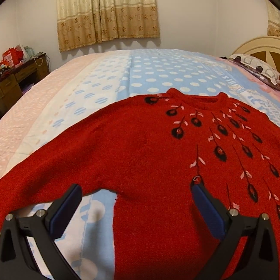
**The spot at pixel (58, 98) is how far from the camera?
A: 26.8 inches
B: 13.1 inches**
B

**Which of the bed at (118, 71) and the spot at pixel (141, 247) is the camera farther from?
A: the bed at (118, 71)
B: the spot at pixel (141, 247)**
A

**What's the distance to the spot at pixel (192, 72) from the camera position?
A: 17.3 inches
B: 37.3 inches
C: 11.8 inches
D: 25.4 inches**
A

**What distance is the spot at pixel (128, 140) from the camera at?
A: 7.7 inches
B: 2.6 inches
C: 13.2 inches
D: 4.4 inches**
A

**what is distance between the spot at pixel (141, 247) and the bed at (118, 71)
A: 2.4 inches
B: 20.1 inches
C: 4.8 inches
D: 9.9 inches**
B

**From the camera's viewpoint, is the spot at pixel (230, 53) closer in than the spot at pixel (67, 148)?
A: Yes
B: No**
B

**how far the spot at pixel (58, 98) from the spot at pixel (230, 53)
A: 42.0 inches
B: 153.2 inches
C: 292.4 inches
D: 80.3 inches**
D

